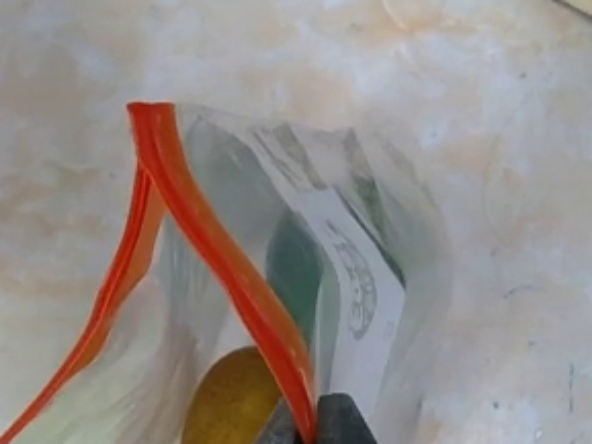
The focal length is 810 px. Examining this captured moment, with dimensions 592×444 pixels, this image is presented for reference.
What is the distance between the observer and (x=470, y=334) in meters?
0.394

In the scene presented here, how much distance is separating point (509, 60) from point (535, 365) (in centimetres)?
15.4

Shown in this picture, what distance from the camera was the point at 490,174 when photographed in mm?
401

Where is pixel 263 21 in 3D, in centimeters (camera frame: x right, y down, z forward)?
(-1.6, -9.9, 41.1)

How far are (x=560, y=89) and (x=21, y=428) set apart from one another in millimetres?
316

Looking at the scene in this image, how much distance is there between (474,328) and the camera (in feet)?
1.293

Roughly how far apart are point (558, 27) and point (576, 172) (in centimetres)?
7.4

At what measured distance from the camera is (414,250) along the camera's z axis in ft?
1.291

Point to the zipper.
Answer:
[207, 232]

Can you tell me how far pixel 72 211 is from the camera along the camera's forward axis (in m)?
0.404

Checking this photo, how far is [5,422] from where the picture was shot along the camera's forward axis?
1.296ft

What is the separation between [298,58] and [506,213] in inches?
5.12

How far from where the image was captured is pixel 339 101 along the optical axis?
40.6 centimetres

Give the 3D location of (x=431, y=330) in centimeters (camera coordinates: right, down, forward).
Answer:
(6.7, 5.4, 39.3)

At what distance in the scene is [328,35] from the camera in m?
0.409
